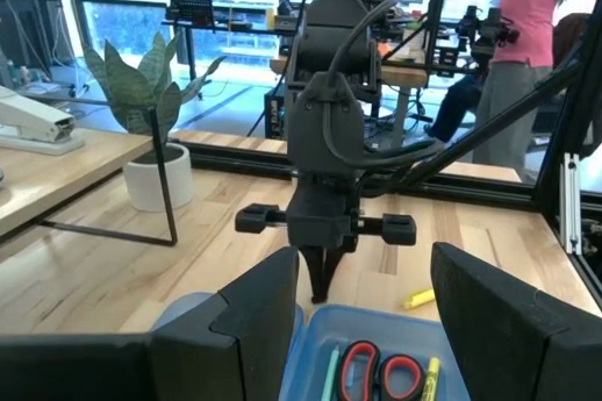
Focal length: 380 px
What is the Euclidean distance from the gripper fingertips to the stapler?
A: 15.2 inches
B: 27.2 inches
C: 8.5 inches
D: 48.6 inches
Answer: A
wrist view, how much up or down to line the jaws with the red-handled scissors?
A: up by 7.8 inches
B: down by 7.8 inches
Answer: B
